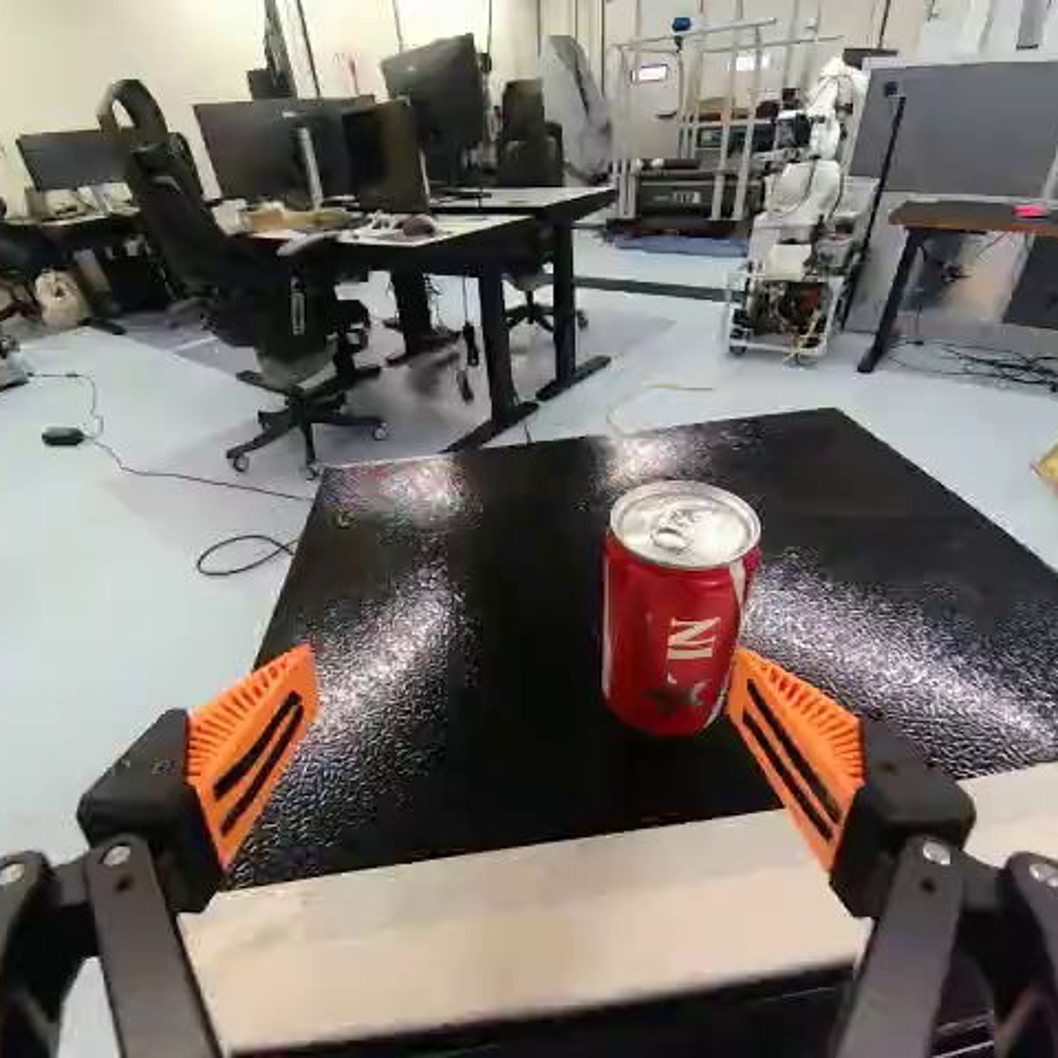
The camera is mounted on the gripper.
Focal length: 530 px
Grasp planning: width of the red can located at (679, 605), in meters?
Approx. 0.053 m.
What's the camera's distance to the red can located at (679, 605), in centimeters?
Approx. 19.2 cm.
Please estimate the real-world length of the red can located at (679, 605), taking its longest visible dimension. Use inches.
Approx. 4.5 in.
